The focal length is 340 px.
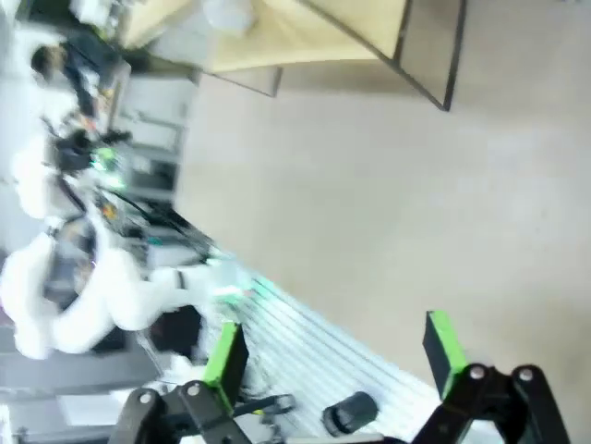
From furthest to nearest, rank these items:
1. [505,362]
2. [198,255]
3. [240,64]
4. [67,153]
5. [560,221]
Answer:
[198,255] → [67,153] → [240,64] → [505,362] → [560,221]

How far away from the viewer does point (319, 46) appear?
0.363 m

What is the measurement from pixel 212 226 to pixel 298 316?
1.039 feet

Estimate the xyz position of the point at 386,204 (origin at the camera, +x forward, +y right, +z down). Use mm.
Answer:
(484, 144, -39)

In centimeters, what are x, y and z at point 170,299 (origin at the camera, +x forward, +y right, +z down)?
(84.2, -31.3, 17.9)

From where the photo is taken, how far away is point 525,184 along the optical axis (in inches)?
13.16

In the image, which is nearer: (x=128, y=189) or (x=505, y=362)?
(x=505, y=362)

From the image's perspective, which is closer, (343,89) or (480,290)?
(480,290)

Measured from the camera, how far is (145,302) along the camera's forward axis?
77.1 cm

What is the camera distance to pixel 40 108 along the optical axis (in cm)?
379.3

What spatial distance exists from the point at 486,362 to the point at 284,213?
437mm

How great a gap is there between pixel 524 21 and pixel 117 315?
3.262ft

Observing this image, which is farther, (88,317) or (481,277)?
(88,317)

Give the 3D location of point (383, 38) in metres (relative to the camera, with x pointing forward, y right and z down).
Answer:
(0.297, 0.097, -0.197)

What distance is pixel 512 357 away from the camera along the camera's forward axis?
0.337 m

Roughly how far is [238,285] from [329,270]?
0.463 metres

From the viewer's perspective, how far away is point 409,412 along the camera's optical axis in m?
0.554

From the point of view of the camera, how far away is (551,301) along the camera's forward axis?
12.05 inches

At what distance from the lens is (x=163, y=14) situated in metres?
0.289

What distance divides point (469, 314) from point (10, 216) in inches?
221.82

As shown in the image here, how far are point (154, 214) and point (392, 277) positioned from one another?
7.157ft

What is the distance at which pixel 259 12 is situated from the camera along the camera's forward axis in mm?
449

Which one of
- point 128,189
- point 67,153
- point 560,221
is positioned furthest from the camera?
point 128,189
